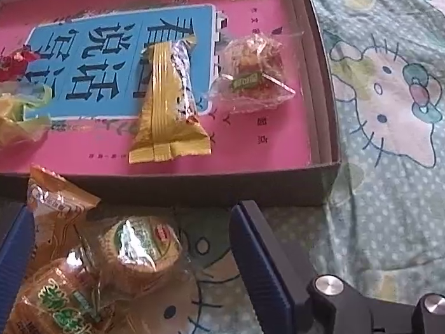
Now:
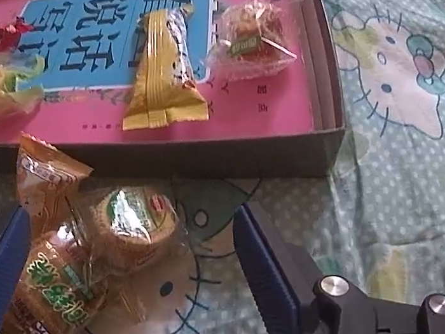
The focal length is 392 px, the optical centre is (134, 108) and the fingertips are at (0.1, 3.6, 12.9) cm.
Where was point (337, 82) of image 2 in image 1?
[334, 115]
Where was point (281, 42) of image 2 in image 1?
[281, 78]
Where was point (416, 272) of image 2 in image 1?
[407, 296]
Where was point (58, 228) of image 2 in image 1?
[67, 254]
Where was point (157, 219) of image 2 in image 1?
[161, 248]
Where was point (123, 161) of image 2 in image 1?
[129, 192]
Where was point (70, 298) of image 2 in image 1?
[79, 321]
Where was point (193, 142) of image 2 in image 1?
[196, 175]
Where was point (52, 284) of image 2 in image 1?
[62, 308]
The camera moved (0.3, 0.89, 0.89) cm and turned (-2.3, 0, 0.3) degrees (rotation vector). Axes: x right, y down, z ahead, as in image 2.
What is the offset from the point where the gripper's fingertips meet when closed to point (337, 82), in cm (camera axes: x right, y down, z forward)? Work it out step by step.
In image 1: (334, 115)
Lens distortion: too large to triangulate
Depth by eye ≈ 16.5 cm
Right of the camera ≈ 9.4 cm
Down from the camera ≈ -1.2 cm
Offset = (right, down, depth) - fingertips = (9.4, -1.2, 16.5) - (0.1, 3.6, 12.9) = (9.3, -4.8, 3.6) cm
Would closing now pinch that exact spot? no
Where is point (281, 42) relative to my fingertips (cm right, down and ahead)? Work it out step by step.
In image 1: (281, 78)
Lens distortion: too large to triangulate
Depth by eye ≈ 19.1 cm
Right of the camera ≈ 7.6 cm
Down from the camera ≈ -3.4 cm
Offset = (right, down, depth) - fingertips = (7.6, -3.4, 19.1) - (0.1, 3.6, 12.9) = (7.5, -7.0, 6.2) cm
Would closing now pinch that exact spot? no
